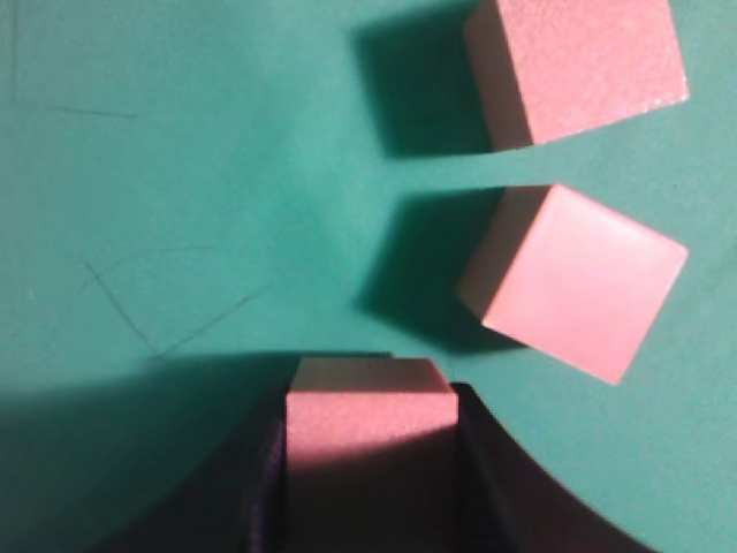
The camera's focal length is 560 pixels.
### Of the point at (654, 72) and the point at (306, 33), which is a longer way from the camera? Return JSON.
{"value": "point at (306, 33)"}

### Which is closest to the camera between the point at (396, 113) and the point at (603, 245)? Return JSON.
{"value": "point at (603, 245)"}

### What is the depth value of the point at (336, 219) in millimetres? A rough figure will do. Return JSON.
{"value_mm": 134}

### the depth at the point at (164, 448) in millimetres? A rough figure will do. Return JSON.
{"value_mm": 137}

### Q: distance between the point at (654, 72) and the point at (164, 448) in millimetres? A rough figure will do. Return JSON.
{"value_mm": 134}

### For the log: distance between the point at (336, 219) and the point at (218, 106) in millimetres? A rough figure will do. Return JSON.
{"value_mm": 37}

